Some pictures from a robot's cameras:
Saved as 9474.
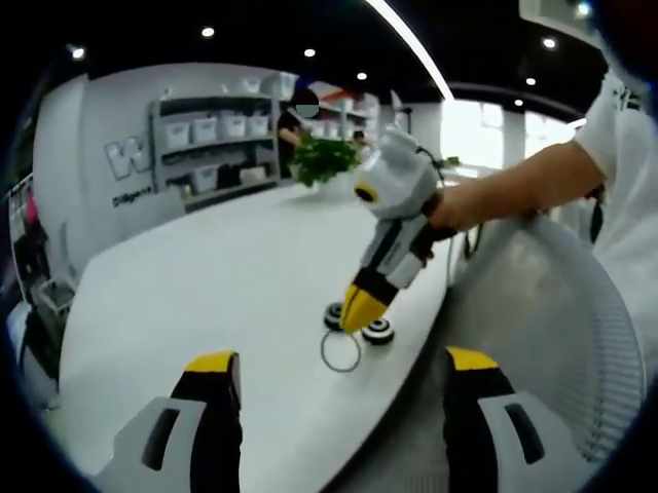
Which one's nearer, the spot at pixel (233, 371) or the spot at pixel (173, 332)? the spot at pixel (233, 371)
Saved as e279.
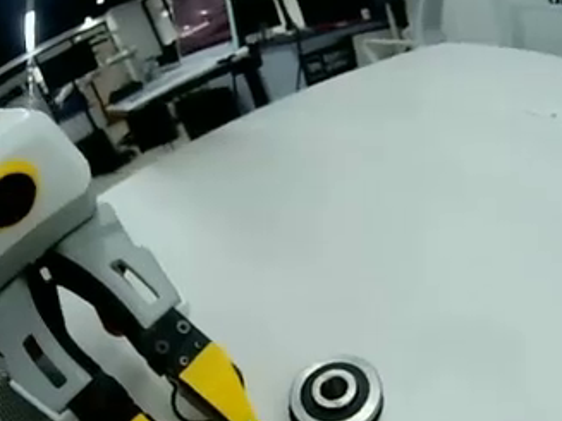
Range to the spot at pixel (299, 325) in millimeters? roughly 210 millimeters
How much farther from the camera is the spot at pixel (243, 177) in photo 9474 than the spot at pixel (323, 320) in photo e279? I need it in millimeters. 2117 millimeters
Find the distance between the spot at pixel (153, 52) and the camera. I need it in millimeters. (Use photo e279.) roughly 4914 millimeters
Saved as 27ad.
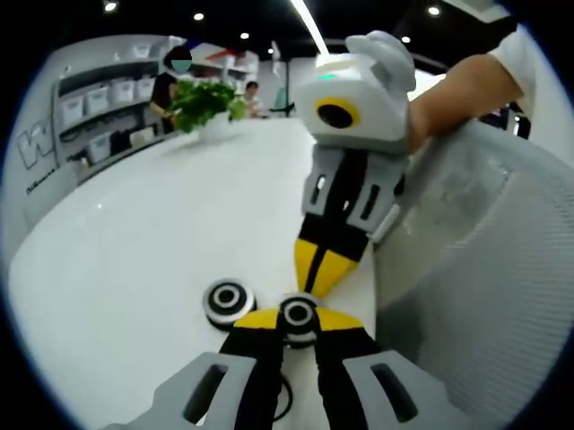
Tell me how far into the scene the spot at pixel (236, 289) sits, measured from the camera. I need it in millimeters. roughly 136 millimeters
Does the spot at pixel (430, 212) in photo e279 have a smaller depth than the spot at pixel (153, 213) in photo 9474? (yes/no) yes
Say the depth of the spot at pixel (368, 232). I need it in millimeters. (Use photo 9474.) roughly 595 millimeters
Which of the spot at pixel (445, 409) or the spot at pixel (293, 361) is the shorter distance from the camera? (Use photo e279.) the spot at pixel (445, 409)
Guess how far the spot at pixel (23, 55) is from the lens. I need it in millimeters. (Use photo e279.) roughly 4143 millimeters
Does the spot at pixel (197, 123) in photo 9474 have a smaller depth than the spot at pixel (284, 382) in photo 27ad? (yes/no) no
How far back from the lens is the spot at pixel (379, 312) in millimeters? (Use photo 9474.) roughly 194 millimeters
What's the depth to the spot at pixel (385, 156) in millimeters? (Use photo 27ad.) roughly 123 millimeters
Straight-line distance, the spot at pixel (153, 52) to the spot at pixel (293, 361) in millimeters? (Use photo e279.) roughly 5666 millimeters
